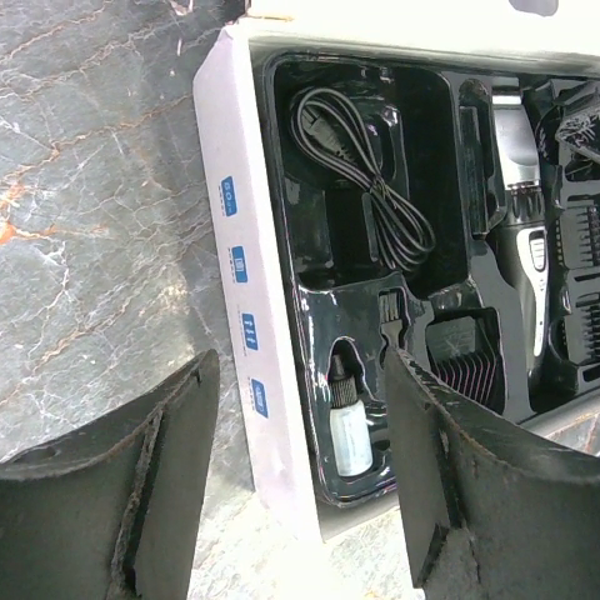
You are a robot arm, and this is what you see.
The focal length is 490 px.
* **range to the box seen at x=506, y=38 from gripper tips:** 8.1in
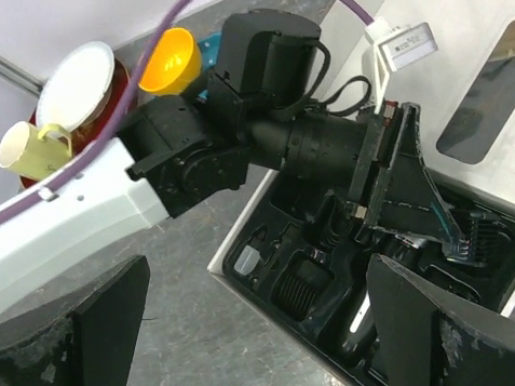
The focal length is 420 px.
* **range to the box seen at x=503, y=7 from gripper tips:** 16.3in
